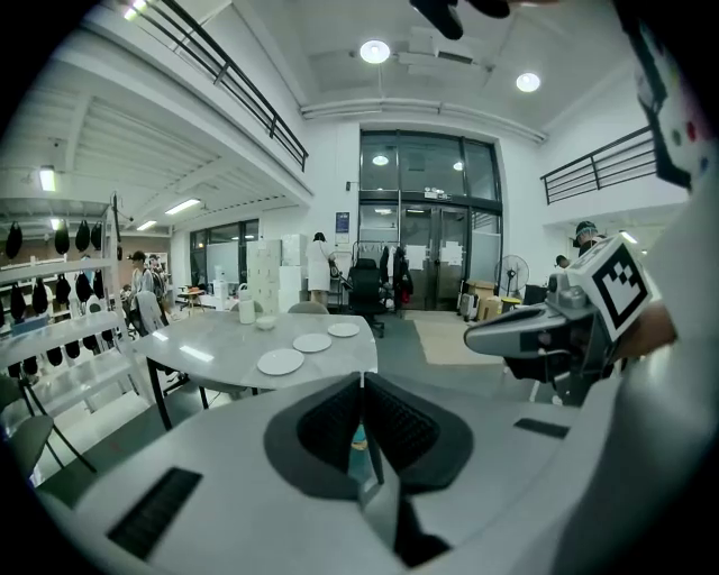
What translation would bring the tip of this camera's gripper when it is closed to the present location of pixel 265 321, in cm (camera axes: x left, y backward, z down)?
(45.6, -63.0, 10.3)

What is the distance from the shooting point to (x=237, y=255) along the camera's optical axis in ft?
12.82

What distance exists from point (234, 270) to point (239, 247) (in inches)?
24.71

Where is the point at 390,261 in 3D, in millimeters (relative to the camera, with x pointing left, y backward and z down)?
(-574, -3110, -524)

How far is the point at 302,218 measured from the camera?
135.64 inches

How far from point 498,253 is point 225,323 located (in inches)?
192.60

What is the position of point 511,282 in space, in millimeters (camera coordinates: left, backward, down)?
(-3367, -3010, -147)

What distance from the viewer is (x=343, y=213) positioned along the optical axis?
11.007 feet

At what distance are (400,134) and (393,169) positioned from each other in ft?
3.53

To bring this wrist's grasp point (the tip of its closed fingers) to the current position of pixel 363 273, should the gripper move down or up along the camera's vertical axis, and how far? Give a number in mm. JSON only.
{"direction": "up", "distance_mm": 300}

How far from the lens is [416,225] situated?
3471 millimetres

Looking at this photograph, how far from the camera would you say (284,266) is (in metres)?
3.15

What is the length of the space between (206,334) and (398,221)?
12.000 feet

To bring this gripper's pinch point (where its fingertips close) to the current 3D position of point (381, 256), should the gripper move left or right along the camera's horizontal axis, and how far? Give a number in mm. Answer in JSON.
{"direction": "right", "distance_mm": 406}

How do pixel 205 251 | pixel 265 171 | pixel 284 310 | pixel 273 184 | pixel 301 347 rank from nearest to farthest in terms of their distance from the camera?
1. pixel 301 347
2. pixel 265 171
3. pixel 273 184
4. pixel 284 310
5. pixel 205 251

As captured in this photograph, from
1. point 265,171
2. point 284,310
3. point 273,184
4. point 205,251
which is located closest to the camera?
point 265,171

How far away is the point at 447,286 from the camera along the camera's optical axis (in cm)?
354.7

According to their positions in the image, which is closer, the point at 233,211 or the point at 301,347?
the point at 301,347

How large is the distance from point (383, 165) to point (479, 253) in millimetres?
2993

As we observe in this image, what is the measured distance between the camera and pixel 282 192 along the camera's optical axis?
264.6 cm

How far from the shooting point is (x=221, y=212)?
3540 millimetres

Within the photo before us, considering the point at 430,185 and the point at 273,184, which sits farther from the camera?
the point at 430,185

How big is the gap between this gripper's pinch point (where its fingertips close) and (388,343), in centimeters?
223.1

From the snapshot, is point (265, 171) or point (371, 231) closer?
point (265, 171)

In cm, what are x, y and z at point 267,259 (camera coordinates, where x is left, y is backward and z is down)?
(189.0, -321.7, -60.0)

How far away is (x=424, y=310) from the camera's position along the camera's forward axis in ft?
12.06

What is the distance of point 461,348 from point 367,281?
1.65m
